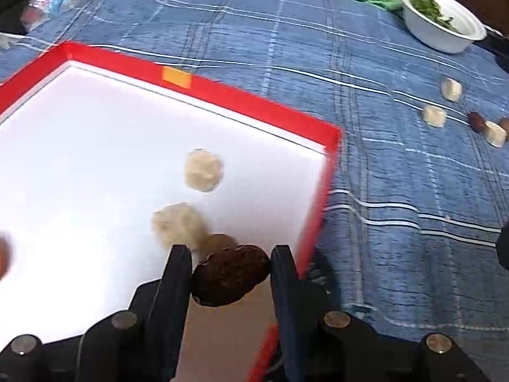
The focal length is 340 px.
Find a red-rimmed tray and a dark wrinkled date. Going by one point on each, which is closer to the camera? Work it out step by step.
Red-rimmed tray: pixel (63, 165), depth: about 21.7 cm
Dark wrinkled date: pixel (226, 275), depth: about 11.4 cm
Depths: 11.4 < 21.7
Closer to the camera: dark wrinkled date
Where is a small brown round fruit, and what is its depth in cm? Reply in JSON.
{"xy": [476, 120], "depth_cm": 29.2}
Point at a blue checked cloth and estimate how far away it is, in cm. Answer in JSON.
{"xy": [421, 202], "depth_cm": 22.7}
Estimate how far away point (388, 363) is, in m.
0.062
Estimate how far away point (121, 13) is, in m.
0.378
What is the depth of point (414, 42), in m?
0.420
